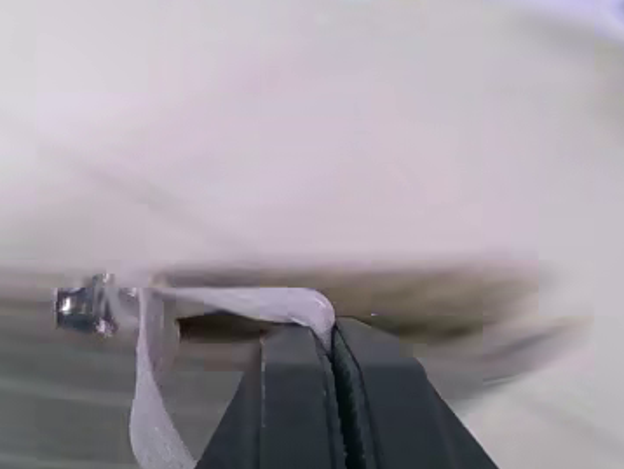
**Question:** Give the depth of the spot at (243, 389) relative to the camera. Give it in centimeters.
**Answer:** 7.5 cm

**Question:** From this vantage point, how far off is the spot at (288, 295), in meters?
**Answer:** 0.105 m

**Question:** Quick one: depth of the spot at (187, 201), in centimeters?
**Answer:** 35.0 cm

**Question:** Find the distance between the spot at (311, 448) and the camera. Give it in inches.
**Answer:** 2.5 in

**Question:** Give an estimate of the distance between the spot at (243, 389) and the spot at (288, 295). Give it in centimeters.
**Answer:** 3.2 cm

